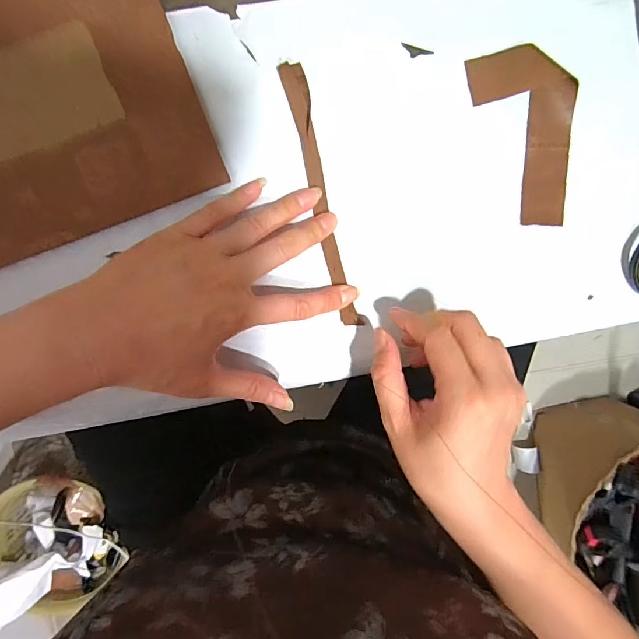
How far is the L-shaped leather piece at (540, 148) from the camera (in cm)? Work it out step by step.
Endpoints: (509, 48), (562, 225)
True span ≈ 12.9 cm
Span in the image = √((562 - 509)² + (225 - 48)²) = 185 px
Focal length ≈ 410 px
Depth = focal length × true span / span in the image = 410 × 12.9 / 185 = 28.6 cm
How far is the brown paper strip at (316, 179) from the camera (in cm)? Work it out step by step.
Endpoints: (288, 62), (354, 326)
True span ≈ 18.6 cm
Span in the image = √((354 - 288)² + (326 - 62)²) = 272 px
Depth = focal length × true span / span in the image = 410 × 18.6 / 272 = 28.0 cm
